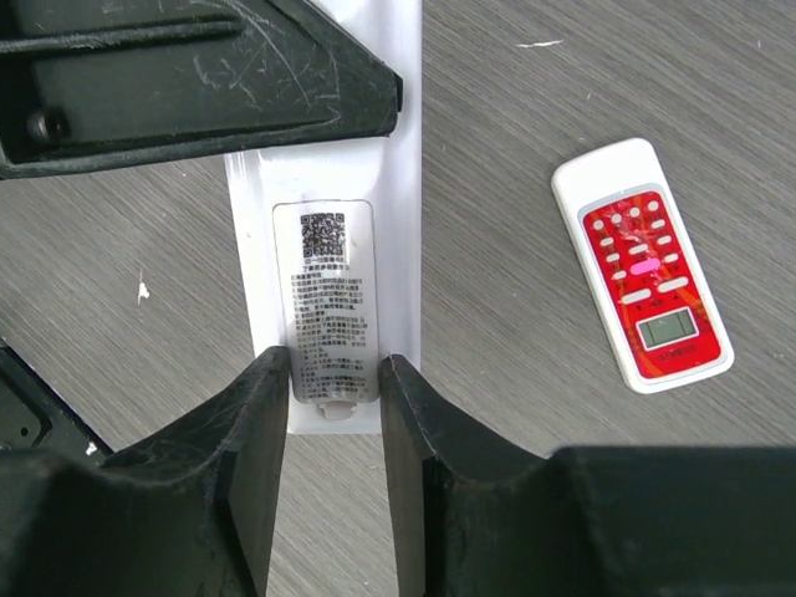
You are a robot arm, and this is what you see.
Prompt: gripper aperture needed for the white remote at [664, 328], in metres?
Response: Approx. 0.054 metres.

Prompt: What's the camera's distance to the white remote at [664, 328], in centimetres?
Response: Approx. 28.2 centimetres.

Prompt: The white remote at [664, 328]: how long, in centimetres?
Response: Approx. 13.3 centimetres.

